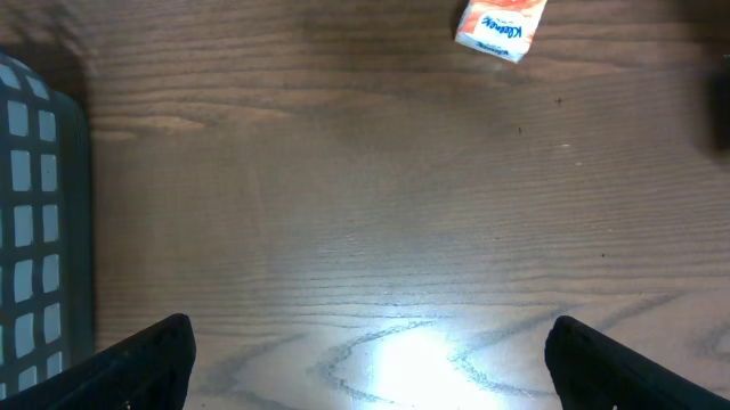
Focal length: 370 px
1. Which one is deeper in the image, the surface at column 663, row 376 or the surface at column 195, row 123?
The surface at column 195, row 123
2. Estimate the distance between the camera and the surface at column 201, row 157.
315 millimeters
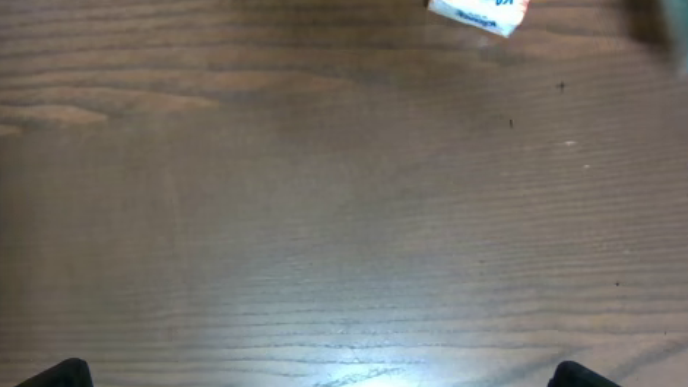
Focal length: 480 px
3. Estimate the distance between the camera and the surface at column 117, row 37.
310 millimeters
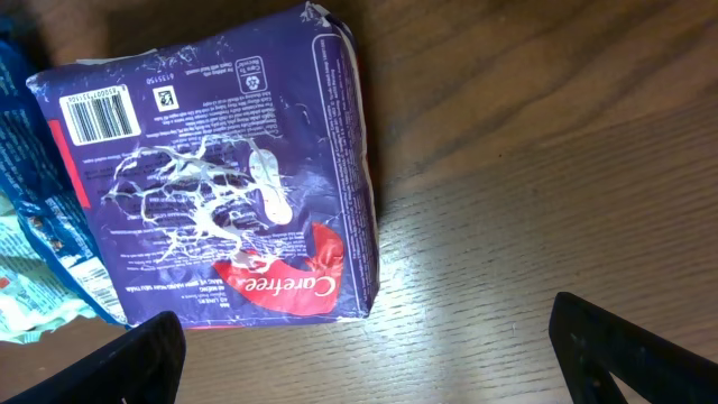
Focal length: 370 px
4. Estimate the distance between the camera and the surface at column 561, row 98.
164 millimeters
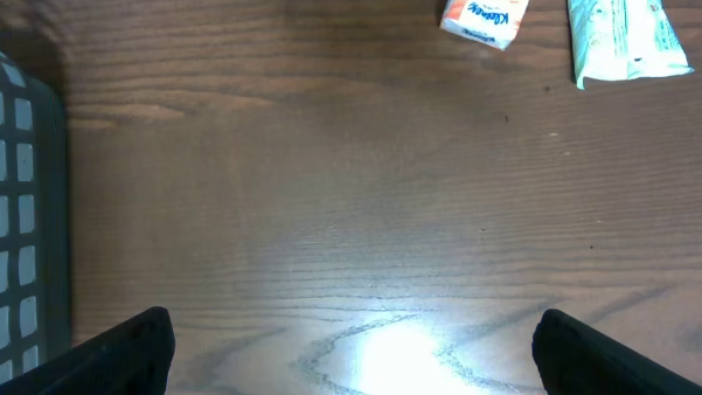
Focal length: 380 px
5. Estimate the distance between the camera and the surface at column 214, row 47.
311 millimeters
